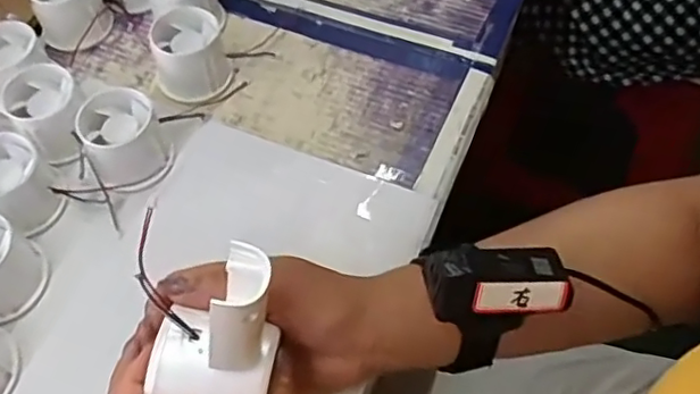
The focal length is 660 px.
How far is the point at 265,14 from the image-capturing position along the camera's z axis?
54.0cm

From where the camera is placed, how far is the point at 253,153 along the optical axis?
18.46 inches

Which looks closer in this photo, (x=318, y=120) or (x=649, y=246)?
(x=649, y=246)

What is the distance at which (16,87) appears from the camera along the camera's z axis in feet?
1.49

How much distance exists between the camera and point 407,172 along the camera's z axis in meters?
0.46

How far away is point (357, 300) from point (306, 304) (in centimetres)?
2.8

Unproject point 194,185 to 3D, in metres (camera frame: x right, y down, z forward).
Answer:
(-0.107, -0.008, 0.451)

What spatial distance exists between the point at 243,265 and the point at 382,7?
1.067ft

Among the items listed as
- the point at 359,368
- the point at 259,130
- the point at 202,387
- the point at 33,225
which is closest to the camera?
the point at 202,387

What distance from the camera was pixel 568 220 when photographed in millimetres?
406

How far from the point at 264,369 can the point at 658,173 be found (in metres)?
0.84

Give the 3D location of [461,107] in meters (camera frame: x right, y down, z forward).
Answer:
(0.082, -0.067, 0.491)

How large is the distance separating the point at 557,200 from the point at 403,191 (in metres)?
0.66

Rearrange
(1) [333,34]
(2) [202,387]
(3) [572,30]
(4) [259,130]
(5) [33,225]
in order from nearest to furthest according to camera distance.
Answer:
1. (2) [202,387]
2. (5) [33,225]
3. (4) [259,130]
4. (1) [333,34]
5. (3) [572,30]

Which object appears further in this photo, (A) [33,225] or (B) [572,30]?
(B) [572,30]

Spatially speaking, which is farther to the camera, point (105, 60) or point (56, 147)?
point (105, 60)

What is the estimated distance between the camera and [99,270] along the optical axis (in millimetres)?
420

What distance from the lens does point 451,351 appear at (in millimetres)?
369

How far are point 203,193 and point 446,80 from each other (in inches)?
7.89

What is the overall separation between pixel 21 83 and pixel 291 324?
274 mm

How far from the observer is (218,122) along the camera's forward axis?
48.6 centimetres

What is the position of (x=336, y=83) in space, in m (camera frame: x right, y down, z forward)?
(-0.010, -0.088, 0.505)

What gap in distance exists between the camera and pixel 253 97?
1.638 feet
